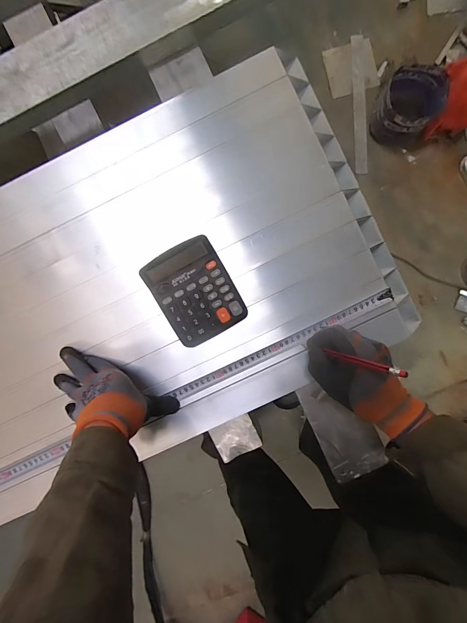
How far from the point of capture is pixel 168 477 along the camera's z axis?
130.0 cm

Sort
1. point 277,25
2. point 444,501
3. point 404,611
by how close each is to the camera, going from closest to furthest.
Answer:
point 404,611 < point 444,501 < point 277,25

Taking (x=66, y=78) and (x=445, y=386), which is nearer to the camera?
(x=66, y=78)

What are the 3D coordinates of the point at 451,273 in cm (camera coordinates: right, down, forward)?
(87.8, -15.2, 122.5)

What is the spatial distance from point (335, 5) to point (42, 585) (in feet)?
5.960

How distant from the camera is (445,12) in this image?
1166 mm

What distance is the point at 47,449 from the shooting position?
1.675 ft

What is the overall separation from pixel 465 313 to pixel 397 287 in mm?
930

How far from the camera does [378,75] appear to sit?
1.196 meters

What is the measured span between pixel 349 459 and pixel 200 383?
0.980ft

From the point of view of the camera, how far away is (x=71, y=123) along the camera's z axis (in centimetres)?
67.9

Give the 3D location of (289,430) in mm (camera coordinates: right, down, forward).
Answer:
(223, 477, 1214)

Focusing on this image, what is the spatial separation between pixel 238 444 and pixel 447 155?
4.363ft

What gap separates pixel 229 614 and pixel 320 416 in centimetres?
130.4

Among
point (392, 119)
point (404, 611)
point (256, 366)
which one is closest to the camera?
point (404, 611)

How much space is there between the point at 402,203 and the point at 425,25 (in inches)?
27.18

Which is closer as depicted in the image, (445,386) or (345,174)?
(345,174)

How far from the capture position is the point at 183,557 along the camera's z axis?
1295 millimetres

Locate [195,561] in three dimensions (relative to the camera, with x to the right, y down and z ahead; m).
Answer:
(-0.161, 1.062, 1.291)

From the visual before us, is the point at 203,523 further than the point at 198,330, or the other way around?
the point at 203,523

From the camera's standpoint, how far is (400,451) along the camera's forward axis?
386mm

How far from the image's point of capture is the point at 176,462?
1296mm

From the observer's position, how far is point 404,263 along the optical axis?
1213mm
